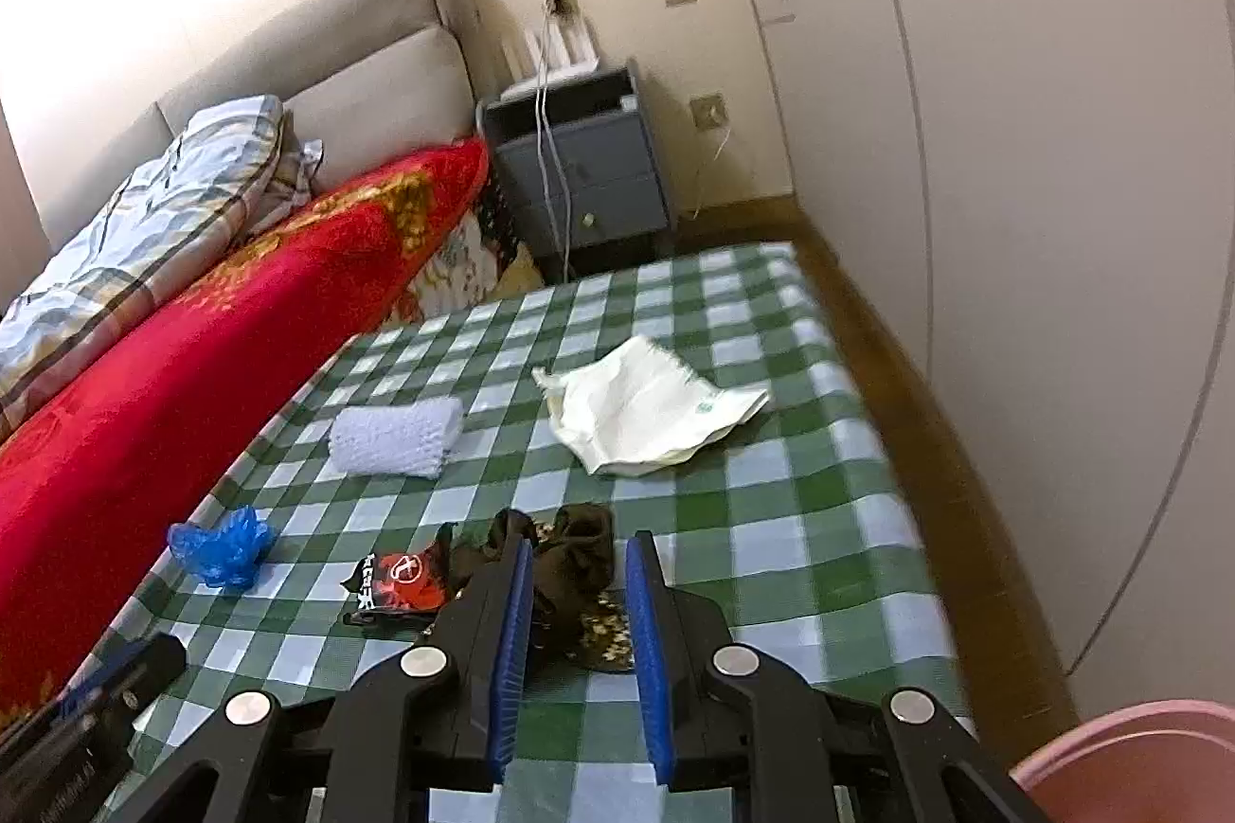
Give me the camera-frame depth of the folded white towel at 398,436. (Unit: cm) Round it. The depth is 37 cm.
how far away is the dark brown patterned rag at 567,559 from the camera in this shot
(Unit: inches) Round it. It's about 9 in away.
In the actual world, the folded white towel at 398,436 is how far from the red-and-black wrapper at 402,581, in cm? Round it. Around 13 cm, point to point.
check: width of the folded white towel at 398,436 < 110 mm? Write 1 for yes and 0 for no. 1
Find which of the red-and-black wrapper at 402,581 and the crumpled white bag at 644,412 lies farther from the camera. I'd go with the crumpled white bag.
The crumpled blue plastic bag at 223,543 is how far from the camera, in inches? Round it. Roughly 13 in from the viewpoint.
